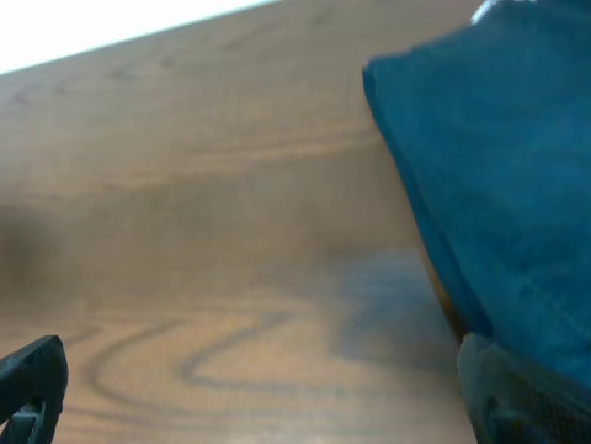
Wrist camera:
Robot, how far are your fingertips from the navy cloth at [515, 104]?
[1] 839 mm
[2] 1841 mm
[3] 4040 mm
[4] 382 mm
4
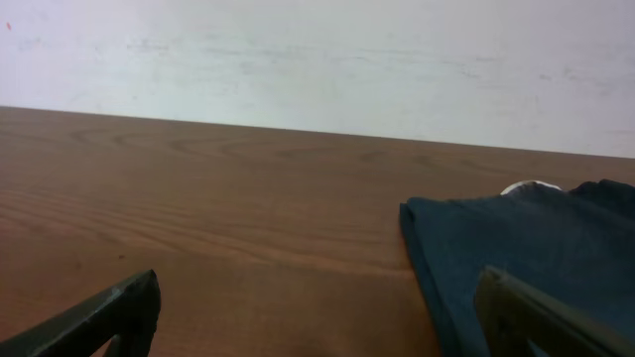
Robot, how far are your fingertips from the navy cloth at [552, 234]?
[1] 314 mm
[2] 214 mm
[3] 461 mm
1
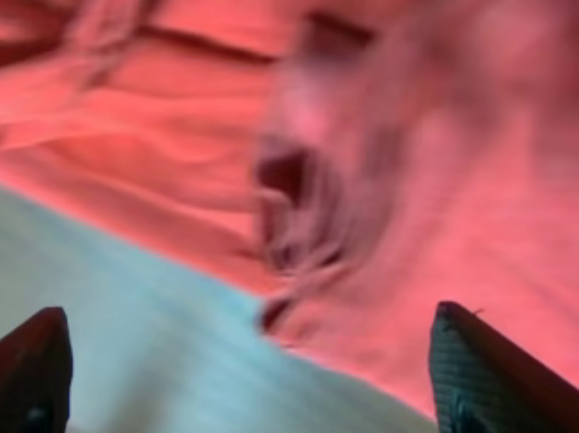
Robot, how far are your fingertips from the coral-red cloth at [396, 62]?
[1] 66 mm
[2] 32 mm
1
